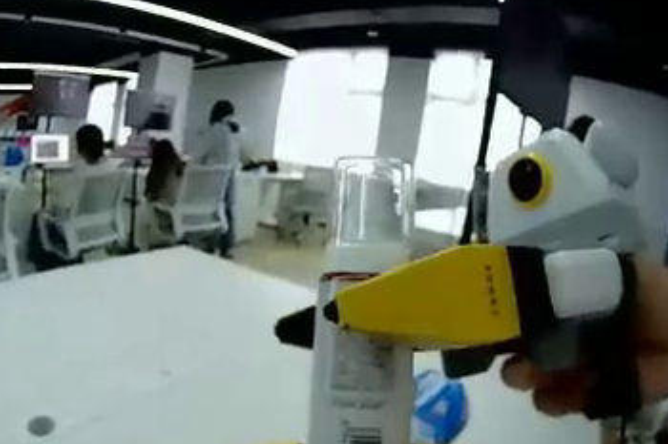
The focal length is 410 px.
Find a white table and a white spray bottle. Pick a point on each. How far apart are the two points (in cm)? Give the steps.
White table: pixel (107, 349), depth ≈ 56.2 cm
White spray bottle: pixel (357, 397), depth ≈ 10.0 cm
Offset in the image plane ≈ 42.2 cm
Depth offset = 56.2 - 10.0 = 46.2 cm
Straight-line distance = √(offset in the image plane² + depth offset²) = √(42.2² + 46.2²) = 62.6 cm
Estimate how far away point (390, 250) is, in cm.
11.6
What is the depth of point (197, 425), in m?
0.44
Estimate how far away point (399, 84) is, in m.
4.60
